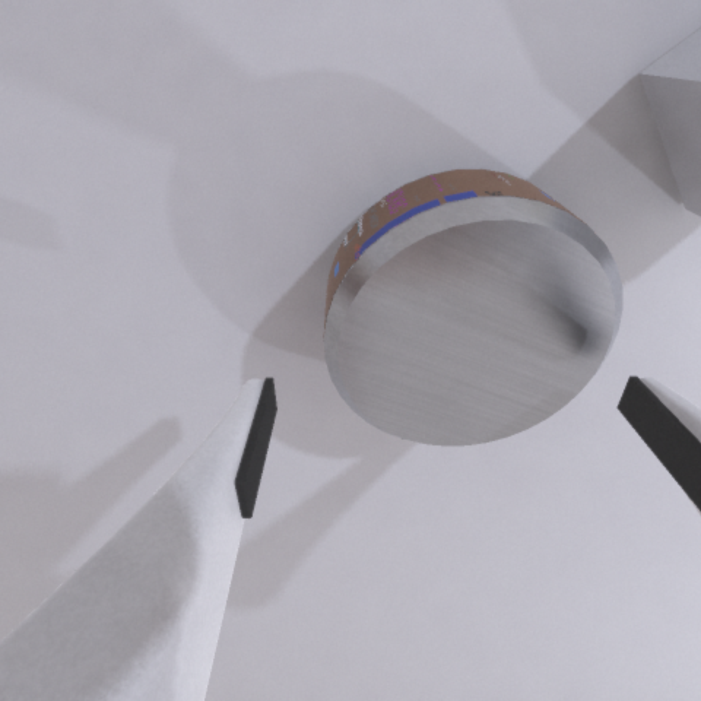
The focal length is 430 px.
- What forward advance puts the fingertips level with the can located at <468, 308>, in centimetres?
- Roughly 0.9 cm ahead of the tips.
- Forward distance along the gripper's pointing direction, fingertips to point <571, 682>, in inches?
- Still 3.0 in.
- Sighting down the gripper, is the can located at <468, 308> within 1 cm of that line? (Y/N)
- N.
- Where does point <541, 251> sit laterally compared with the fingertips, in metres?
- From here, 0.020 m to the right.
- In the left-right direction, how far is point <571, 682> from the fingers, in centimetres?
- 16.5 cm to the right, roughly.
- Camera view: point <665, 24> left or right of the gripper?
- Should be right.
